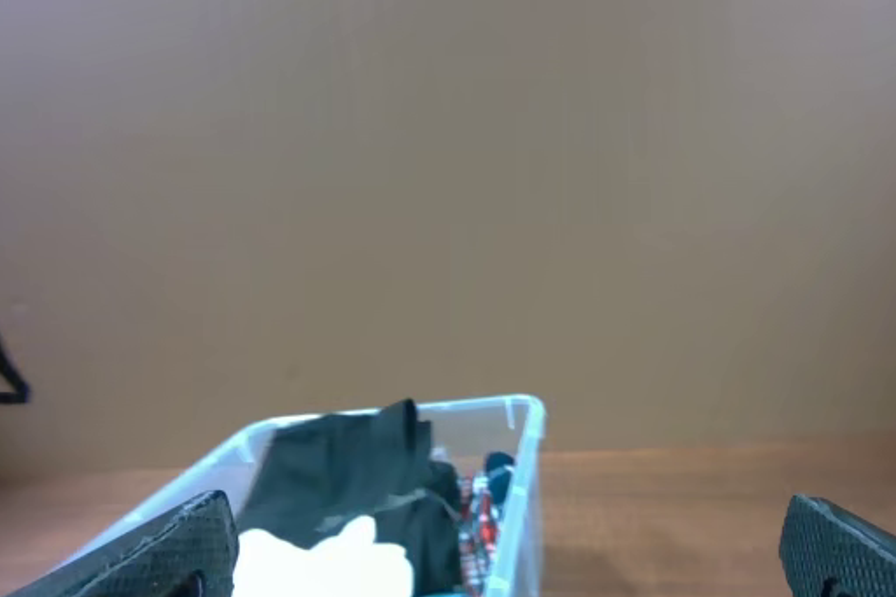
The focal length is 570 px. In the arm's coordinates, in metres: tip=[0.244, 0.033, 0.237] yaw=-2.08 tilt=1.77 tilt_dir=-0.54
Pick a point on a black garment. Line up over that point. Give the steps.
Black garment: pixel (347, 466)
Where the gripper would land: below the picture
Error right in the picture ≈ -0.162 m
Error up in the picture ≈ 0.322 m
Picture right, in the arm's axes = (cos(yaw), sin(yaw)) = (cos(-2.08), sin(-2.08)) = (-0.487, -0.873)
Picture up, in the arm's axes = (-sin(yaw), cos(yaw)) = (0.873, -0.487)
Move = error right * picture right + error up * picture up = -0.162 * (-0.487, -0.873) + 0.322 * (0.873, -0.487) = (0.360, -0.015) m
Goal = tip + move = (0.244, 0.033) + (0.360, -0.015) = (0.604, 0.018) m
Length of the move = sqrt(0.360^2 + (-0.015)^2) = 0.360 m
Lined up to begin with (within 0.02 m)? 0.360 >= 0.02, so no
